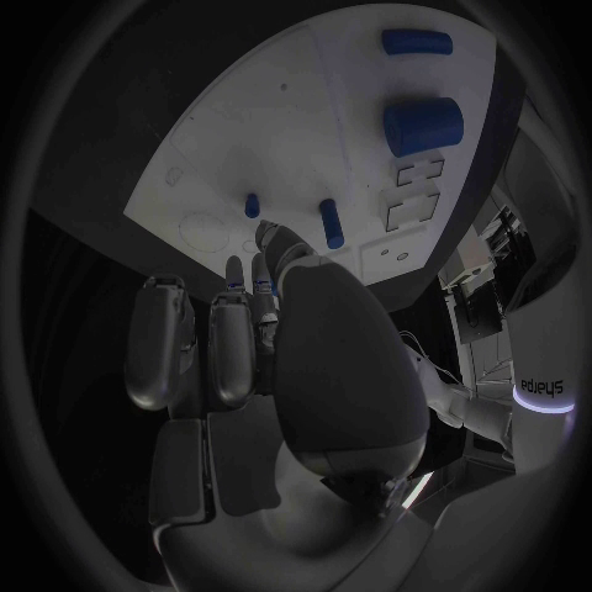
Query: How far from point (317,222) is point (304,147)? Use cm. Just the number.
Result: 8
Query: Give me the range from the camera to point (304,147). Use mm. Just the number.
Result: 102
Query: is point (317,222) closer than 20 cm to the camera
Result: yes
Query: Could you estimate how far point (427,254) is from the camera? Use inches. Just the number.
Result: 11
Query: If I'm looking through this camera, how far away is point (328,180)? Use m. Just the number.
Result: 0.13
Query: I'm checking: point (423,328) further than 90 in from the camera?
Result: no
